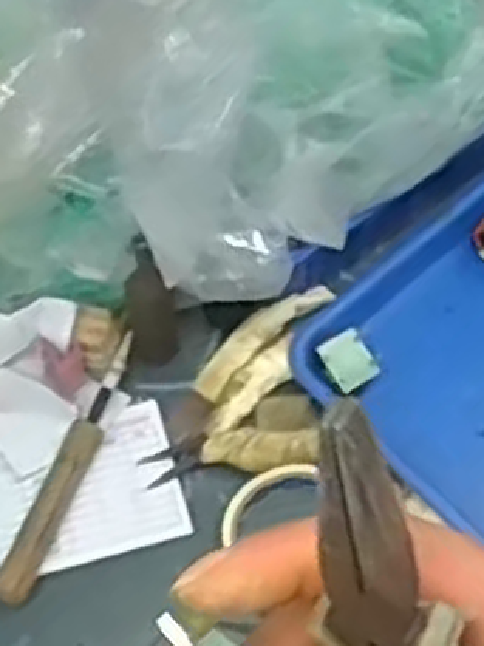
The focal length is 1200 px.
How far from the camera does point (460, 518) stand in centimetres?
76.7

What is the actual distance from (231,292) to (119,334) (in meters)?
0.096

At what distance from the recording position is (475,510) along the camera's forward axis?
777mm

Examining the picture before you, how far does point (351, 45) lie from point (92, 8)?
0.172 m

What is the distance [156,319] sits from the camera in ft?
2.617

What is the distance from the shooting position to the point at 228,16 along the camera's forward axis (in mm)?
781

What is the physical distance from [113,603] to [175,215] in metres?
0.253

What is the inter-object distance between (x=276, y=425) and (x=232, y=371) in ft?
0.160

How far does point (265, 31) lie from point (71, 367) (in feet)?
0.831

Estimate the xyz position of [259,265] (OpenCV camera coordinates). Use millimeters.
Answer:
(11, -35, 738)

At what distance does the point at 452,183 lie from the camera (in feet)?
2.932

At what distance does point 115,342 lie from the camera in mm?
809

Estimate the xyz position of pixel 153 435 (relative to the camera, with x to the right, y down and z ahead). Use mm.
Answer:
(-58, 75, 809)

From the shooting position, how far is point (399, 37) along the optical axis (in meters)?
0.797

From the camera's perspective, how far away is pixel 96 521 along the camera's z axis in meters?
0.786

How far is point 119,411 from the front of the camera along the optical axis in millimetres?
816

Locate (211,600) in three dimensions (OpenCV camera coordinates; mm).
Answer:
(-7, 61, 263)

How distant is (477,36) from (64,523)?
418 millimetres
